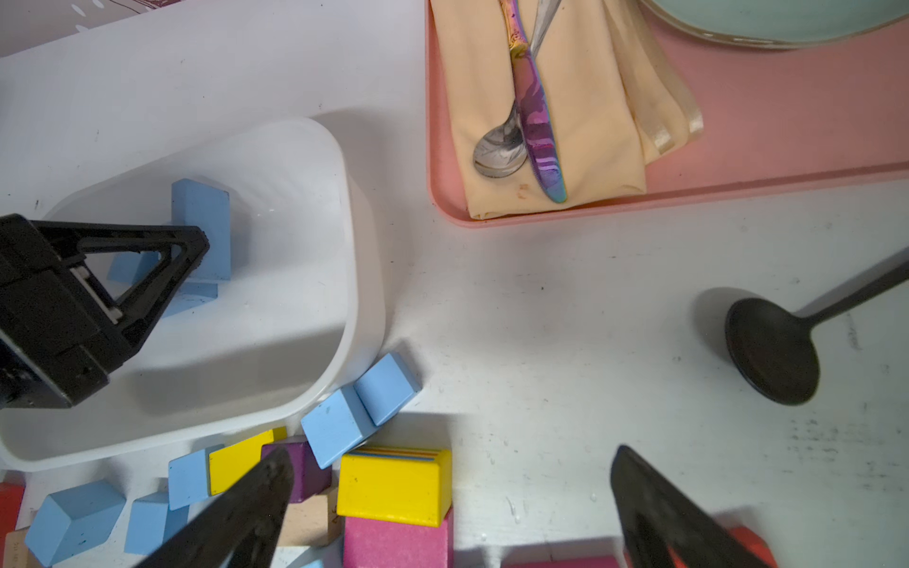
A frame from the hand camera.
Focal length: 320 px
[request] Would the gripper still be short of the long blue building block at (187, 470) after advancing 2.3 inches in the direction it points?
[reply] yep
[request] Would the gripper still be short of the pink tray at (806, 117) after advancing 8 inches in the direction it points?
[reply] nope
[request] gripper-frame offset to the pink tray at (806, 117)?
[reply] In the end effector's own frame, reaching the pink tray at (806, 117) takes a move of 8.2 inches right, 3.3 inches up and 5.9 inches forward.
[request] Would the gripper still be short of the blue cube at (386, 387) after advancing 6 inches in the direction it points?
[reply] nope
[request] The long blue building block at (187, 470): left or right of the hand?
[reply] Left.
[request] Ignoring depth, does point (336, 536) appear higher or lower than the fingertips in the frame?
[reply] Point (336, 536) is lower in the frame.
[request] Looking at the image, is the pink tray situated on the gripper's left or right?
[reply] Hmm, right.
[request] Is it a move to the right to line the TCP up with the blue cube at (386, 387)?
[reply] nope
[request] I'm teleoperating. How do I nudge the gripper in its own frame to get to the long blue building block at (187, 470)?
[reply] Move 6.9 inches left, 4.4 inches down and 2.9 inches forward.
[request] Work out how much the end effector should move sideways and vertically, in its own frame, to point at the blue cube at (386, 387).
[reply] To center the blue cube at (386, 387) on the tool axis, the gripper moves 1.6 inches left and 2.1 inches down.
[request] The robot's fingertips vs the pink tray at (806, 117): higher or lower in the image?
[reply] In the image, the robot's fingertips appear lower than the pink tray at (806, 117).
